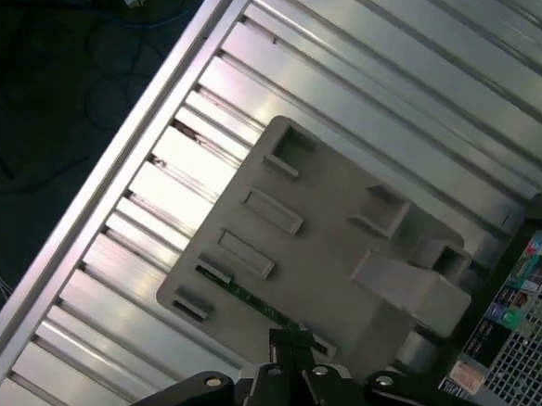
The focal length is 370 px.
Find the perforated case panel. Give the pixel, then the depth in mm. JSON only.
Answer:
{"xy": [537, 348], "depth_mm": 267}

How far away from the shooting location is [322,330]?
0.337 m

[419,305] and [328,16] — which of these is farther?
[328,16]

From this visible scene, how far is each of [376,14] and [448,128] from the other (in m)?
0.130

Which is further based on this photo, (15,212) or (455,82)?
(15,212)

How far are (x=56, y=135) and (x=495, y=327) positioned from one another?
1.225m

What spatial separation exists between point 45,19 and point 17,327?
1.146m

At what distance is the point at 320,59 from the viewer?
0.350 meters

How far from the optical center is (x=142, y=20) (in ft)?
3.760

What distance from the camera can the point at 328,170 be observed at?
0.340 m

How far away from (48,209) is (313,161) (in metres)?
1.071

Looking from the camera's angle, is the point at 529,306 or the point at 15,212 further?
the point at 15,212

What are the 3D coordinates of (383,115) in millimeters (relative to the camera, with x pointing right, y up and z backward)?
(107, 84, -351)

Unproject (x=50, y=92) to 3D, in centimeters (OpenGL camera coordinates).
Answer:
(-68.7, 34.6, -112.8)

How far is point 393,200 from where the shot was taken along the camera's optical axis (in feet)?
1.040

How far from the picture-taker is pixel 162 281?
34.0 centimetres

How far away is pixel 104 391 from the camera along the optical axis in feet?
1.100

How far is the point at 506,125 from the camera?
0.354m
